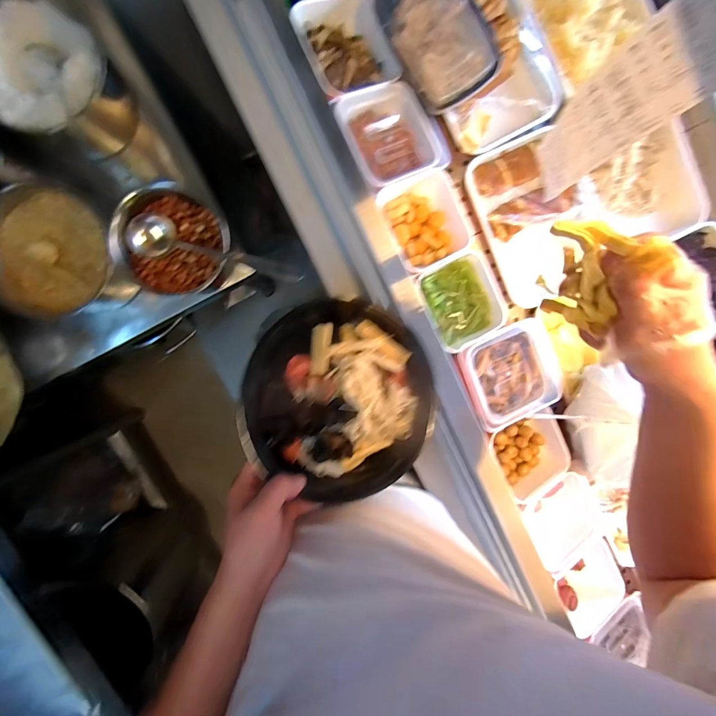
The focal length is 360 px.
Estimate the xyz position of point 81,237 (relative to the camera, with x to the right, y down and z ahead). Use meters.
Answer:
(-0.423, -0.184, 0.547)

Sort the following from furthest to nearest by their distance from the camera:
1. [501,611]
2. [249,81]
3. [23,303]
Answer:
[23,303], [249,81], [501,611]

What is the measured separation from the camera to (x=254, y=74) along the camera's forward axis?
0.48 m

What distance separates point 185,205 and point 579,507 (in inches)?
34.79

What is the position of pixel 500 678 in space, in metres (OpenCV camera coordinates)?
(0.092, 0.207, 0.231)

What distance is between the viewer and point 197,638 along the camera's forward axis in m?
0.33

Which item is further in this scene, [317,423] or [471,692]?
[317,423]

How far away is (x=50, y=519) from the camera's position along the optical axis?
45.78 inches

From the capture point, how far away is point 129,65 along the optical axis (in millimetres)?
634

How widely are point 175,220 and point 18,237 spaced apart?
21.8cm

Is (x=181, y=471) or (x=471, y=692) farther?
(x=181, y=471)

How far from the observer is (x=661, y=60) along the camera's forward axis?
0.678ft

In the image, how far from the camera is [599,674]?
8.59 inches

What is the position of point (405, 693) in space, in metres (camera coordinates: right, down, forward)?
(0.031, 0.222, 0.237)

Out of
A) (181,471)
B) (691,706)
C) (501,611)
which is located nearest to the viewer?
(691,706)

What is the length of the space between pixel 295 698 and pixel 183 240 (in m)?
0.56

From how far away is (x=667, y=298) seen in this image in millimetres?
281

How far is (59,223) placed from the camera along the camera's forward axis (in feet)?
1.75

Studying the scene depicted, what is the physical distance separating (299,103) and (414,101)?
0.24 meters

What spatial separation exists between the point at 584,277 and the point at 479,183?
0.47m

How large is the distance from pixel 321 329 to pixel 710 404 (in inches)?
14.74

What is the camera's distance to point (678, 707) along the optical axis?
197 millimetres

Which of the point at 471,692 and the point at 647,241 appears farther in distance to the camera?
the point at 647,241
